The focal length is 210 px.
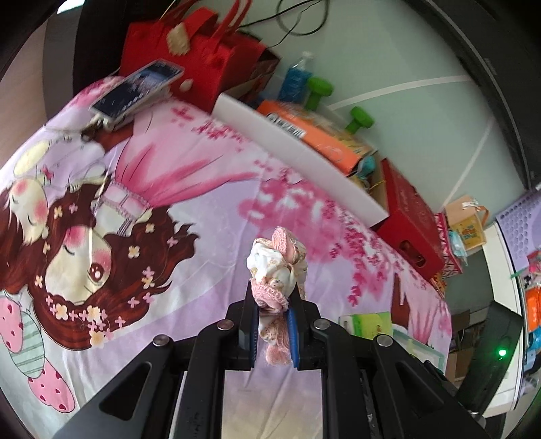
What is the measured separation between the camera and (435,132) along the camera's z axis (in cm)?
44.0

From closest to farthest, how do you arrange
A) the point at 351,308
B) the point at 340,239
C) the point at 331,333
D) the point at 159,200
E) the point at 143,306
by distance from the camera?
the point at 331,333 < the point at 143,306 < the point at 159,200 < the point at 351,308 < the point at 340,239

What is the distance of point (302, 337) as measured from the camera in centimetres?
7.4

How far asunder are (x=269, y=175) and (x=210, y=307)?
8.36 inches

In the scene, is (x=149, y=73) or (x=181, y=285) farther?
(x=149, y=73)

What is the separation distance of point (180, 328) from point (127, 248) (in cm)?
9.5

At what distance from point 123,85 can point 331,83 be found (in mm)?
525

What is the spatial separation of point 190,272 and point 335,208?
0.913 feet

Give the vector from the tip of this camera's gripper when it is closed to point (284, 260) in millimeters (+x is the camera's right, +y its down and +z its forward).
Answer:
(8, -20, -26)

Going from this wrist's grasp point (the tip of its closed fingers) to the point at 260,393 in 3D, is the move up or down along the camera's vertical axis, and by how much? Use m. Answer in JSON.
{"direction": "down", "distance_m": 0.136}

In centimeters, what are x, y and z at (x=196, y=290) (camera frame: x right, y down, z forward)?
(-7.3, 5.8, 19.2)

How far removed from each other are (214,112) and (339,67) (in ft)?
1.28

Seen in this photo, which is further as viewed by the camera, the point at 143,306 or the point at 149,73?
the point at 149,73

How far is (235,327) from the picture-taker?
0.256 feet

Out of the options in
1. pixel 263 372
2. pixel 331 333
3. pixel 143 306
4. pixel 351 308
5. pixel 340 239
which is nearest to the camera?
pixel 331 333

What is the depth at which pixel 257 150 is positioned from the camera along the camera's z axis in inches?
13.04

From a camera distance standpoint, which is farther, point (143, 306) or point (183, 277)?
point (183, 277)

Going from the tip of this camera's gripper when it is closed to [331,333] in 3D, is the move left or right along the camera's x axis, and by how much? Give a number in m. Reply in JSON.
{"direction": "right", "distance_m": 0.024}

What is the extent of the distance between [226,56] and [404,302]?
57.5 cm

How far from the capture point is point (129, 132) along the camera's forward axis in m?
0.22

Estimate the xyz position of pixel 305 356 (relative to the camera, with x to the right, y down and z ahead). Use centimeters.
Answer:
(1.3, 4.6, 6.7)

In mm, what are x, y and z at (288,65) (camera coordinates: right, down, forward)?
(54, -480, 454)

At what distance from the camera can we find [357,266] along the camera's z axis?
323 mm

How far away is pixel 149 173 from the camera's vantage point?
0.716 feet

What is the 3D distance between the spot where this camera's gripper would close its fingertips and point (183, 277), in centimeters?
10.5

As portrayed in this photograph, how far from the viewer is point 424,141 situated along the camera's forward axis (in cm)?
48.0

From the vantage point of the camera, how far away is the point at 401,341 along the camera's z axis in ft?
0.97
